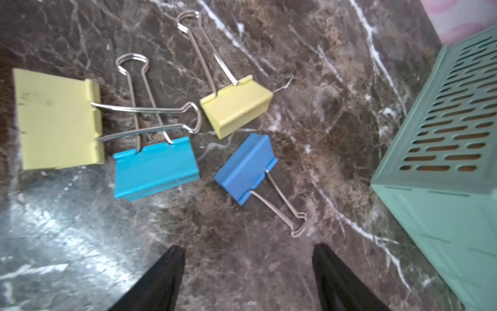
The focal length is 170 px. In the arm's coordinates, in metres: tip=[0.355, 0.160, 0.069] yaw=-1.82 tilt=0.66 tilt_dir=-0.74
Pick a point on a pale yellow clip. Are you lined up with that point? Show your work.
Pale yellow clip: pixel (59, 121)
Going straight down, the gripper lands at: (225, 226)
Gap right in the picture ≈ -0.104 m
Gap up in the picture ≈ 0.068 m
Picture right, in the arm's axes = (cos(yaw), sin(yaw)) = (cos(-1.82), sin(-1.82)) = (-0.247, -0.969)
Picture up, in the arm's axes = (-sin(yaw), cos(yaw)) = (0.969, -0.247)
Move = gap right × picture right + gap up × picture up = -0.104 × (-0.247, -0.969) + 0.068 × (0.969, -0.247) = (0.092, 0.084) m
New position = tip + move = (0.355, 0.160) + (0.092, 0.084) = (0.447, 0.244) m
Distance to move = √(0.092² + 0.084²) = 0.125 m
Lined up (within 0.02 m)? 0.125 ≥ 0.02, so no
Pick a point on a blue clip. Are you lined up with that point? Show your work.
Blue clip: pixel (240, 175)
Going straight down, the gripper lands at: (225, 226)
Gap right in the picture ≈ 0.007 m
Gap up in the picture ≈ 0.040 m
Picture right, in the arm's axes = (cos(yaw), sin(yaw)) = (cos(-1.82), sin(-1.82)) = (-0.247, -0.969)
Picture up, in the arm's axes = (-sin(yaw), cos(yaw)) = (0.969, -0.247)
Move = gap right × picture right + gap up × picture up = 0.007 × (-0.247, -0.969) + 0.040 × (0.969, -0.247) = (0.037, -0.017) m
New position = tip + move = (0.355, 0.160) + (0.037, -0.017) = (0.392, 0.143) m
Distance to move = √(0.037² + (-0.017)²) = 0.041 m
Lined up (within 0.02 m)? 0.041 ≥ 0.02, so no
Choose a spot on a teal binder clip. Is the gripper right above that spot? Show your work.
Teal binder clip: pixel (152, 169)
Going straight down, the gripper lands at: (225, 226)
Gap right in the picture ≈ -0.055 m
Gap up in the picture ≈ 0.044 m
Picture right, in the arm's axes = (cos(yaw), sin(yaw)) = (cos(-1.82), sin(-1.82)) = (-0.247, -0.969)
Picture up, in the arm's axes = (-sin(yaw), cos(yaw)) = (0.969, -0.247)
Move = gap right × picture right + gap up × picture up = -0.055 × (-0.247, -0.969) + 0.044 × (0.969, -0.247) = (0.056, 0.042) m
New position = tip + move = (0.355, 0.160) + (0.056, 0.042) = (0.411, 0.202) m
Distance to move = √(0.056² + 0.042²) = 0.070 m
Lined up (within 0.02 m)? 0.070 ≥ 0.02, so no
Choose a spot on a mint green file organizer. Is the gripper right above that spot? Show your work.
Mint green file organizer: pixel (433, 182)
Going straight down, the gripper lands at: (225, 226)
Gap right in the picture ≈ 0.175 m
Gap up in the picture ≈ 0.036 m
Picture right, in the arm's axes = (cos(yaw), sin(yaw)) = (cos(-1.82), sin(-1.82)) = (-0.247, -0.969)
Picture up, in the arm's axes = (-sin(yaw), cos(yaw)) = (0.969, -0.247)
Move = gap right × picture right + gap up × picture up = 0.175 × (-0.247, -0.969) + 0.036 × (0.969, -0.247) = (-0.008, -0.178) m
New position = tip + move = (0.355, 0.160) + (-0.008, -0.178) = (0.347, -0.018) m
Distance to move = √((-0.008)² + (-0.178)²) = 0.178 m
Lined up (within 0.02 m)? 0.178 ≥ 0.02, so no
